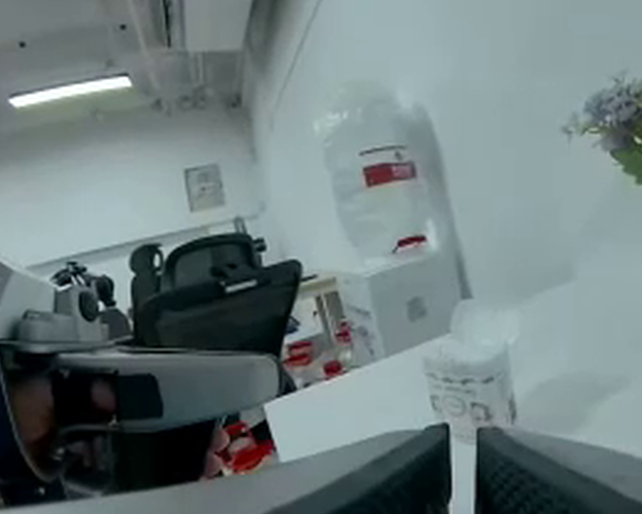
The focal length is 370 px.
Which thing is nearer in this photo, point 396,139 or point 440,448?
point 440,448

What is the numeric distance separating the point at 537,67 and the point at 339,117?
60.7cm

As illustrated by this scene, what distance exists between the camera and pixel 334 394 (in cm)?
47.3

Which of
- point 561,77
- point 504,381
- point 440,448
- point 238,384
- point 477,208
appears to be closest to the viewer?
point 440,448

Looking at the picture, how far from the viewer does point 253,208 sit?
18.345 ft

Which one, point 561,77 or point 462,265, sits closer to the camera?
point 561,77

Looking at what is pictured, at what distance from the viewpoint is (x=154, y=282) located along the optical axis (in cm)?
252.3

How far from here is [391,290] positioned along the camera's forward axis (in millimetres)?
1038

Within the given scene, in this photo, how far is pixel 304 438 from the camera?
14.96 inches

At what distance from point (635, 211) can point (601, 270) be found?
15.0cm

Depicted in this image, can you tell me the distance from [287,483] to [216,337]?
121.9 cm

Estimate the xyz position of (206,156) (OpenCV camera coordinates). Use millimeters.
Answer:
(-1662, -1378, 5416)

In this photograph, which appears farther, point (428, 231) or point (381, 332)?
point (428, 231)

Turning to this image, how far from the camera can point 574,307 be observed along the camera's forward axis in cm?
49.1

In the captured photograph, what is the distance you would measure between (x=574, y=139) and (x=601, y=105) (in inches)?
12.81

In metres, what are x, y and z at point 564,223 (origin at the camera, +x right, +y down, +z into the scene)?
(0.496, -0.069, 0.655)

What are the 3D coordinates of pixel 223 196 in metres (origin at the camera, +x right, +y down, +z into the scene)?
(-1.399, -0.839, 5.496)

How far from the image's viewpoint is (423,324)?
105.8 centimetres

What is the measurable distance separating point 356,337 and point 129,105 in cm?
518.3

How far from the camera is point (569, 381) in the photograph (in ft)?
0.994

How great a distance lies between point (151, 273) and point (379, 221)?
75.13 inches

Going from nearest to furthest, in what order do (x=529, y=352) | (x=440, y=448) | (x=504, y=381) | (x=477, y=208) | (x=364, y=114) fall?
(x=440, y=448)
(x=504, y=381)
(x=529, y=352)
(x=477, y=208)
(x=364, y=114)

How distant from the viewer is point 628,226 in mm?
502
